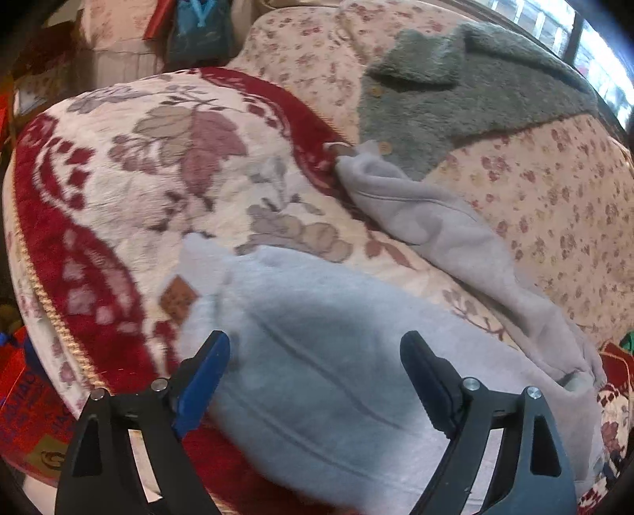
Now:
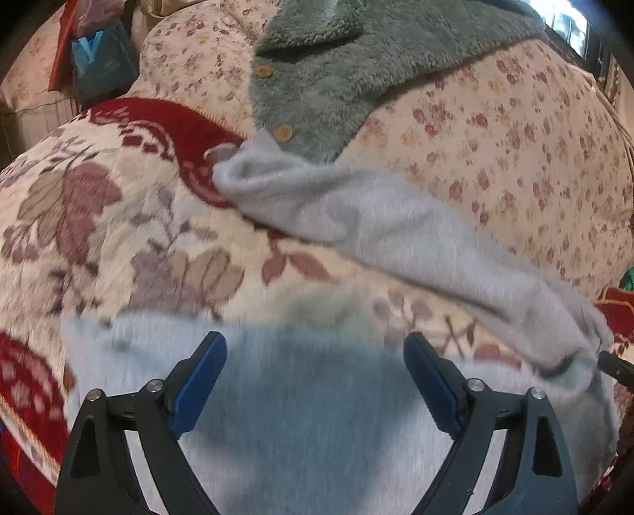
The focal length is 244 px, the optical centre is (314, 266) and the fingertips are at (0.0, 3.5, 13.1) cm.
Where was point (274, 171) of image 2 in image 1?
[389, 176]
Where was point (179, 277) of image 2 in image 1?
[295, 236]
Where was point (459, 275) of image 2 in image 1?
[501, 285]
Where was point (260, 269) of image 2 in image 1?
[363, 247]
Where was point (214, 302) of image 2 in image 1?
[331, 261]
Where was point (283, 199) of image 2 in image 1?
[391, 199]
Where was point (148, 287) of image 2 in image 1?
[267, 236]
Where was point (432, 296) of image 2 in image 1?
[476, 301]
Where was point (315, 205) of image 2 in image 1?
[408, 211]
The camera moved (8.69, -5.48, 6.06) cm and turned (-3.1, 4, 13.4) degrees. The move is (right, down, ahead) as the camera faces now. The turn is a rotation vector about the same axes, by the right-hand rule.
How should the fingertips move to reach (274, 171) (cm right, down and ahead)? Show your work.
In image 1: (389, 176)
Lens distortion: too large to triangulate
Estimated depth ≈ 23.3 cm
Right of the camera ≈ -4.1 cm
Down from the camera ≈ -9.7 cm
From the fingertips = (right, down, depth) − fingertips = (-4.1, -9.7, 23.3) − (0.0, 3.5, 13.1) = (-4.1, -13.2, 10.2) cm
If I closed now, would that point be between the fingertips? no
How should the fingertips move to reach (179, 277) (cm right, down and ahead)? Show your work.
In image 1: (295, 236)
Lens distortion: too large to triangulate
Estimated depth ≈ 22.1 cm
Right of the camera ≈ -13.8 cm
Down from the camera ≈ 1.1 cm
From the fingertips = (right, down, depth) − fingertips = (-13.8, 1.1, 22.1) − (0.0, 3.5, 13.1) = (-13.8, -2.4, 9.0) cm
If I closed now, would that point be between the fingertips? no
